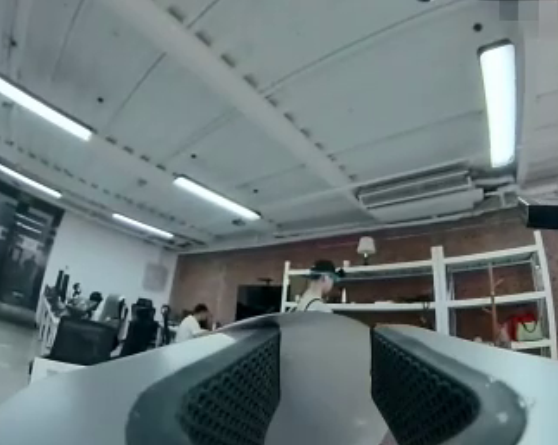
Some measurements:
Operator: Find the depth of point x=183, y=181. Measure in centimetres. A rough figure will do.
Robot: 283 centimetres.
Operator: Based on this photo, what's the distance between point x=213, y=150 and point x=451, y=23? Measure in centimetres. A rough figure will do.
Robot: Best guess: 256 centimetres.
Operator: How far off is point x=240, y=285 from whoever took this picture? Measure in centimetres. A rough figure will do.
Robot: I'd say 462 centimetres.
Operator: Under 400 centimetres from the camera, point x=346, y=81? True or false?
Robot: True.
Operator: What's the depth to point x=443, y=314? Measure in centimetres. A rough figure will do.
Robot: It's about 210 centimetres away.
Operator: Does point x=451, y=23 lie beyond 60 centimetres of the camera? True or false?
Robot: True.
